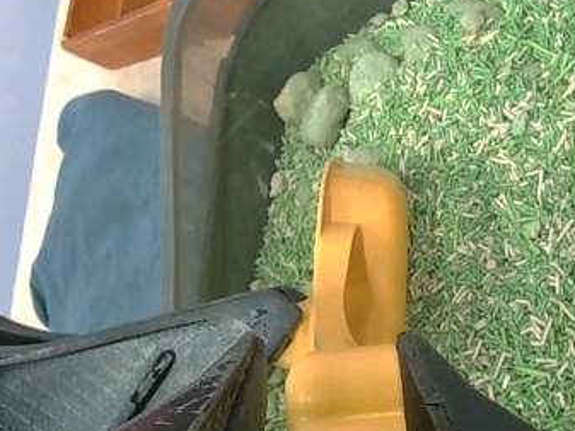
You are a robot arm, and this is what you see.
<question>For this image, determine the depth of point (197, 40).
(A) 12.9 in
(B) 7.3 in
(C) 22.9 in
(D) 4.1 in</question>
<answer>A</answer>
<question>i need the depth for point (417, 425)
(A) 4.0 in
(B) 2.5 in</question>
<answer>A</answer>
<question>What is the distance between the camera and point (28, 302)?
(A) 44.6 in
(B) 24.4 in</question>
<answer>B</answer>
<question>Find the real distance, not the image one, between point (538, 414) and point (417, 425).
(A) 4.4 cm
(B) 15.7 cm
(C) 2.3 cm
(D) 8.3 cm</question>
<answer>B</answer>
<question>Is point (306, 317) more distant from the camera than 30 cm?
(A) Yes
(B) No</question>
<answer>B</answer>
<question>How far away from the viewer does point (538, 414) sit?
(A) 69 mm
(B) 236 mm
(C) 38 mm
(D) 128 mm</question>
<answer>B</answer>
